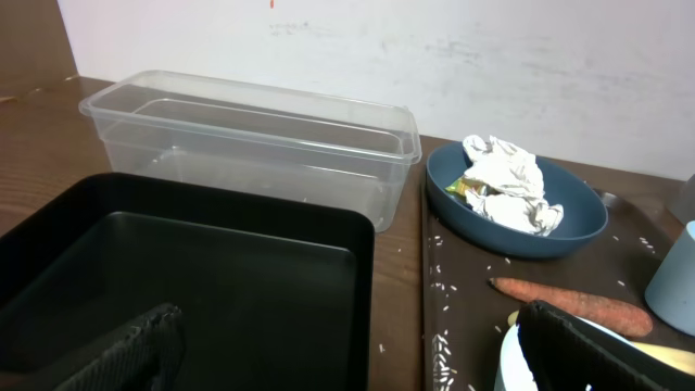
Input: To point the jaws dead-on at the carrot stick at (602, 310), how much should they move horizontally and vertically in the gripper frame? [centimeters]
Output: Right: 21.1 centimeters, down: 14.2 centimeters
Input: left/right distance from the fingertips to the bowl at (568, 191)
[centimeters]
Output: Right: 26.7 centimeters
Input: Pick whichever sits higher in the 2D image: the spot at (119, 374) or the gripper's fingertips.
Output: The gripper's fingertips
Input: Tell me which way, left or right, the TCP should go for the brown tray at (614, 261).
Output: Right
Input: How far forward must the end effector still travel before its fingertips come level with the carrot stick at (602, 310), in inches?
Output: 5.9 inches
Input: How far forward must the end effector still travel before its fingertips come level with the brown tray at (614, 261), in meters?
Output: 0.247 meters
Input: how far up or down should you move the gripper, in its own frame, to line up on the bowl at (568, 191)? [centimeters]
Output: Down: 11.2 centimeters
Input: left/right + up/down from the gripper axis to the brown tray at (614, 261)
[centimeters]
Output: Right: 29.3 centimeters, down: 16.3 centimeters
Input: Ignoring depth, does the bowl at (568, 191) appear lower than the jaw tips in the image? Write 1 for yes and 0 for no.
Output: 0
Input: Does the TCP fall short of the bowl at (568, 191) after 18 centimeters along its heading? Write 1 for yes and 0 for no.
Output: 1
